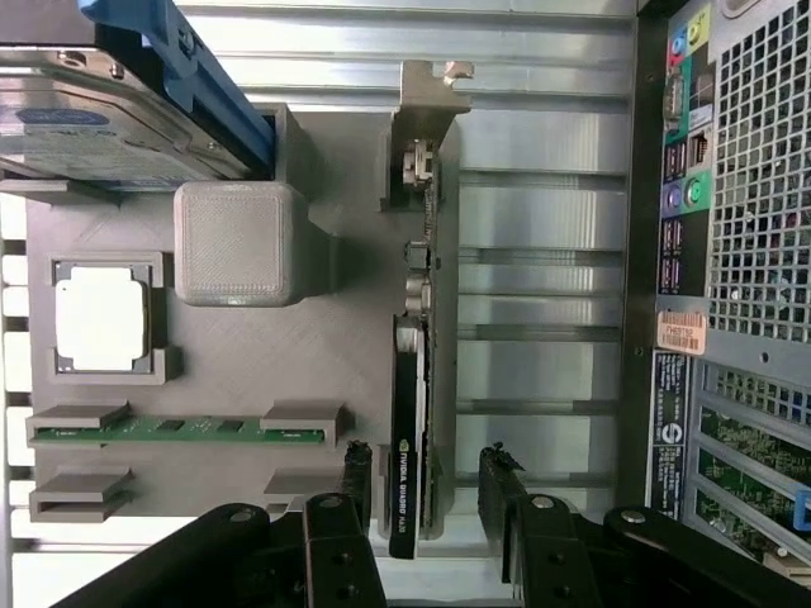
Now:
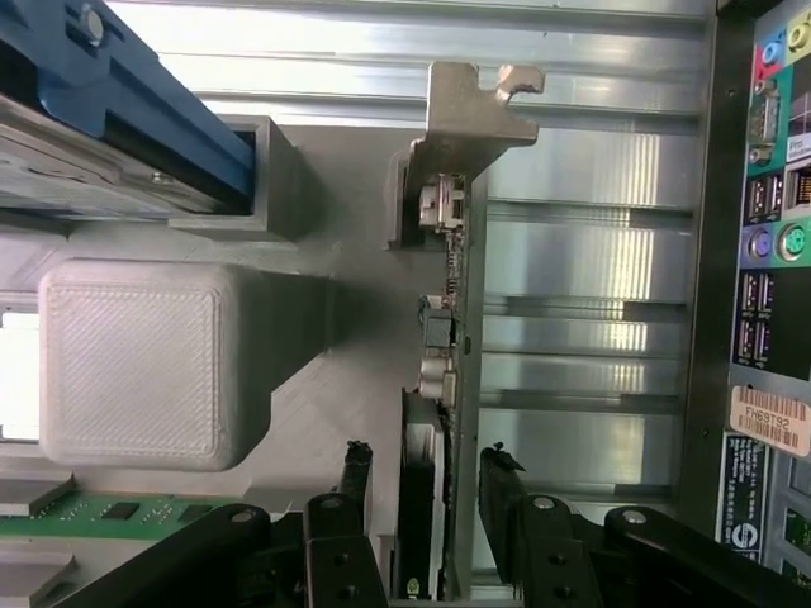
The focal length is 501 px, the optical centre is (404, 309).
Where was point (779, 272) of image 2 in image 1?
[686, 217]
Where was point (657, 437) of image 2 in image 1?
[603, 360]
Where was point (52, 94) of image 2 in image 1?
[171, 83]
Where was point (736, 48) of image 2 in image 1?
[653, 42]
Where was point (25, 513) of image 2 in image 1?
[97, 426]
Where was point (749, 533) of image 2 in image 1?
[675, 431]
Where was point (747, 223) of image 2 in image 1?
[665, 182]
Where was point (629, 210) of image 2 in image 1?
[576, 176]
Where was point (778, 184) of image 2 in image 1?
[685, 148]
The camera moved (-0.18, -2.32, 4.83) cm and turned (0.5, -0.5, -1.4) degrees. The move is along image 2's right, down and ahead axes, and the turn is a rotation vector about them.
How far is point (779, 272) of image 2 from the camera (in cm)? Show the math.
Same point in image 1: (686, 217)
Lens distortion: small
Corrected for the turn = (686, 217) rotated by (-0.5, 0.5, 1.4) degrees = (693, 228)
Parallax in x = 693 - 779 = -86 px
Pixels from centre = 693 - 404 = 289 px
Depth = (focal length · move right - pixels from centre · move ahead) / parallax = (501 · (-0.18) - 289 · 4.83) / (-86) = (-90.18 - 1395.87) / (-86) = -1486.05 / (-86) = 17.3 cm
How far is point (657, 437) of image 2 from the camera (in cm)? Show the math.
Same point in image 1: (603, 360)
Lens distortion: small
Corrected for the turn = (603, 360) rotated by (-0.5, 0.5, 1.4) degrees = (607, 370)
Parallax in y = 370 - 437 = -67 px
Pixels from centre = 370 - 309 = 61 px
Depth = (focal length · move down - pixels from centre · move ahead) / parallax = (501 · (-2.32) - 61 · 4.83) / (-67) = (-1162.32 - 294.63) / (-67) = -1456.95 / (-67) = 21.7 cm
